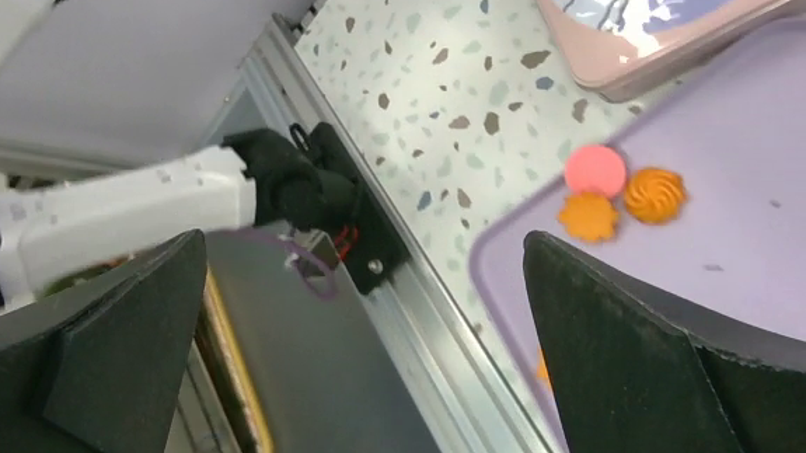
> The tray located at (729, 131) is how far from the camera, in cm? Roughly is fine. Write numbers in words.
thirty-seven centimetres
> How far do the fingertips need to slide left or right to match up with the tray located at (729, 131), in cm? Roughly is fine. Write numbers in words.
twenty-five centimetres to the right
